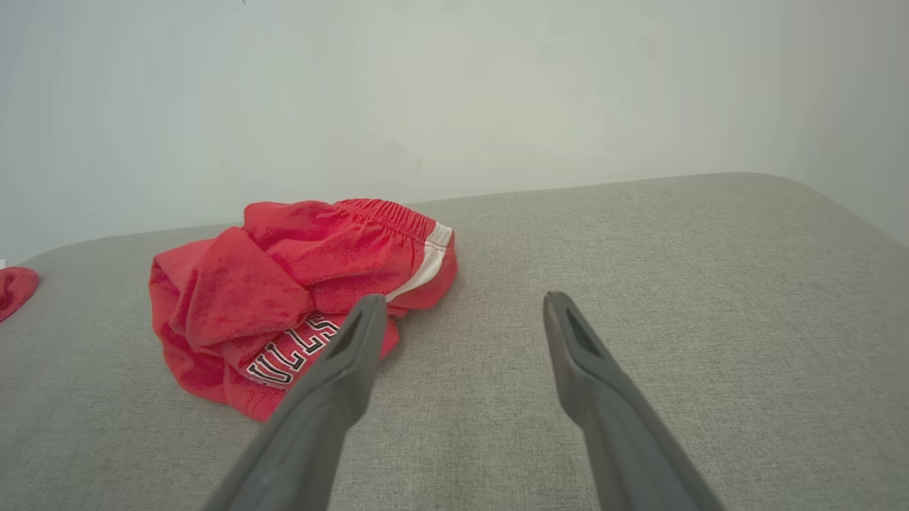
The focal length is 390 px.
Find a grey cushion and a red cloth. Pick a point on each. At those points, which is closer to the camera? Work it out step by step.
Grey cushion: at (797, 339), depth ≈ 23.2 cm
Red cloth: at (257, 289), depth ≈ 19.5 cm
Compare the depths: 19.5 < 23.2
Closer: red cloth
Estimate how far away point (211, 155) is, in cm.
61.9
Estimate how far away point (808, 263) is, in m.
0.29
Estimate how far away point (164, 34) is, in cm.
52.4
